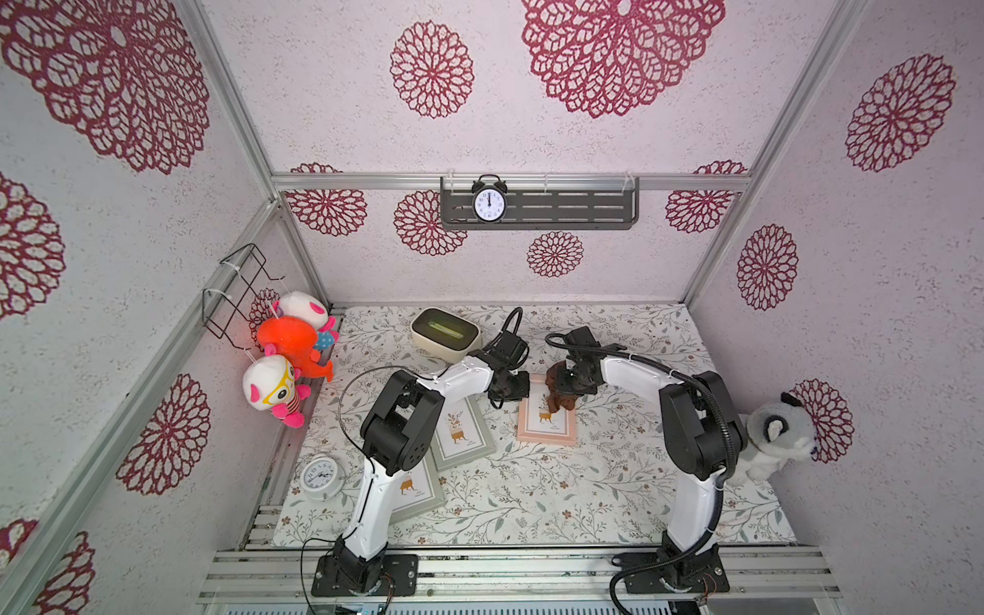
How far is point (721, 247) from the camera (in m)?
1.08
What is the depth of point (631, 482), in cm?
88.1
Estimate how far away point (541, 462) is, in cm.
90.7
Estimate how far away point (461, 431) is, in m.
0.95
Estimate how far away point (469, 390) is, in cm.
68.8
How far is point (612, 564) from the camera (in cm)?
76.6
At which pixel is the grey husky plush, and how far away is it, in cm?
(784, 431), 73.9 cm
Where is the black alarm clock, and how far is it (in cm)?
(489, 192), 90.7 cm
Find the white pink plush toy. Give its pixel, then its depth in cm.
(303, 306), 95.8 cm
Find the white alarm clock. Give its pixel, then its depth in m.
(323, 476), 0.847 m
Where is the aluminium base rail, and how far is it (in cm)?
(784, 574), 77.1 cm
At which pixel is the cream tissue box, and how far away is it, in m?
(436, 334), 1.079 m
